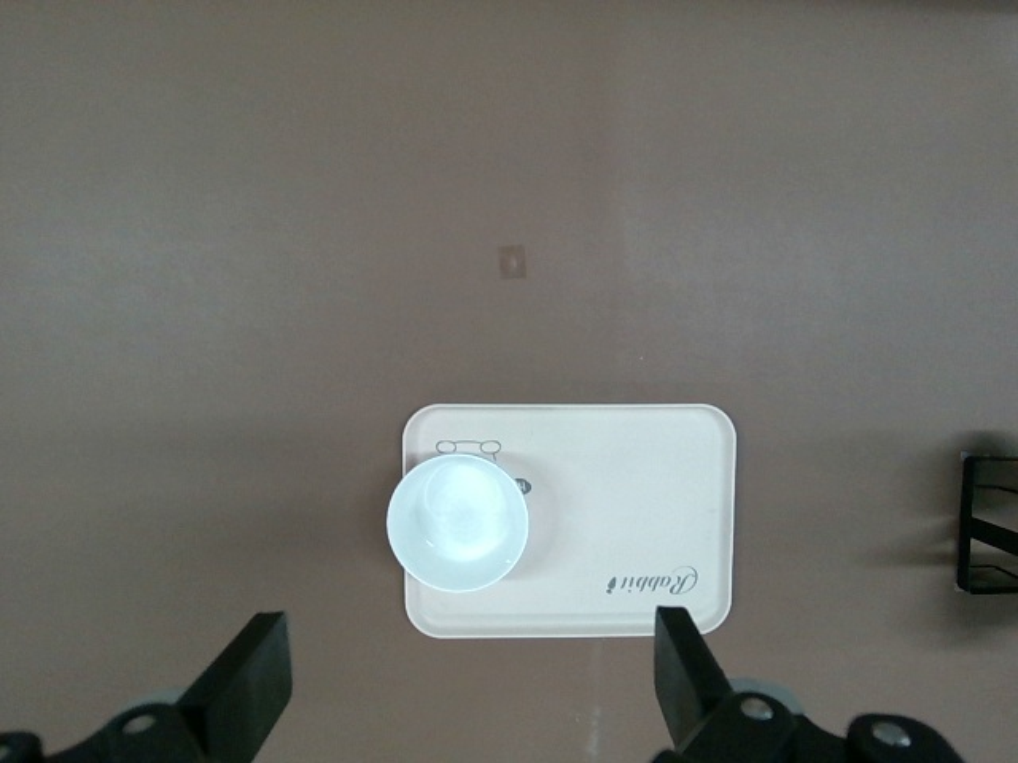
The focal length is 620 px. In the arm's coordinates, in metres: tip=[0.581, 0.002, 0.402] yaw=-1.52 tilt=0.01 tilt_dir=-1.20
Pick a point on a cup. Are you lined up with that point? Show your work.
Cup: at (457, 523)
Where the gripper would land: (501, 418)
Error right in the image: about -0.042 m
Error up in the image: about -0.093 m
Image right, in the arm's axes = (cos(yaw), sin(yaw)) = (cos(-1.52), sin(-1.52)) = (0.051, -0.999)
Image up, in the arm's axes = (-sin(yaw), cos(yaw)) = (0.999, 0.051)
Move = error right * image right + error up * image up = -0.042 * (0.051, -0.999) + (-0.093) * (0.999, 0.051) = (-0.095, 0.037) m
Target = tip + move = (0.581, 0.002) + (-0.095, 0.037) = (0.486, 0.039) m
Length of the move = sqrt((-0.095)^2 + 0.037^2) = 0.102 m
Lined up (within 0.02 m)? 0.102 >= 0.02, so no
